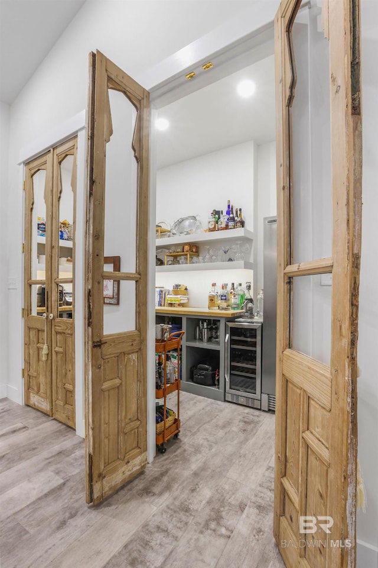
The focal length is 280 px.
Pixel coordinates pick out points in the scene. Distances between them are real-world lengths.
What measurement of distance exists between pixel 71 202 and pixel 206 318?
1.86m

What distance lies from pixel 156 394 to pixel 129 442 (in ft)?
1.28

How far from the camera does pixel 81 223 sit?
232 cm

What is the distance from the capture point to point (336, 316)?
82 cm

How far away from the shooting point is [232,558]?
1.24 metres

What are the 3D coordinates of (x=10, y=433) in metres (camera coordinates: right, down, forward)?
(-1.49, 1.25, 2.31)

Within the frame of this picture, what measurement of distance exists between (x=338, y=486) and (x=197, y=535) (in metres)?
0.95

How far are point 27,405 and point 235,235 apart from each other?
3.02m

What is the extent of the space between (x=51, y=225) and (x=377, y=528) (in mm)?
2971

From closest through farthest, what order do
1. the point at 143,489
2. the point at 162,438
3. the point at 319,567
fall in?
1. the point at 319,567
2. the point at 143,489
3. the point at 162,438

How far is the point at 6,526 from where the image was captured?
1.41 meters

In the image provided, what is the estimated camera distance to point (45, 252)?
268 centimetres

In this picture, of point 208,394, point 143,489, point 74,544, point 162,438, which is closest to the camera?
point 74,544

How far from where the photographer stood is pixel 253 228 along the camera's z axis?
3.70m

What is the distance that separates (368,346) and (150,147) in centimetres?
178

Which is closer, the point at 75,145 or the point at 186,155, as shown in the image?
the point at 75,145

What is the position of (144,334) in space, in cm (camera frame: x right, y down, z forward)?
(-30, 35, 189)

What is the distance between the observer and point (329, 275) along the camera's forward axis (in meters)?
1.07

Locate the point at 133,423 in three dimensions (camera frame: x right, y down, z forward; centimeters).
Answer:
(-36, 90, 179)

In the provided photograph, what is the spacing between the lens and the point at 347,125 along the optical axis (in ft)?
2.48

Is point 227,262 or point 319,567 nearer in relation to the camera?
point 319,567

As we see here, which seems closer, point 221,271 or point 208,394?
point 208,394

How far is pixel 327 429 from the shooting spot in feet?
2.96
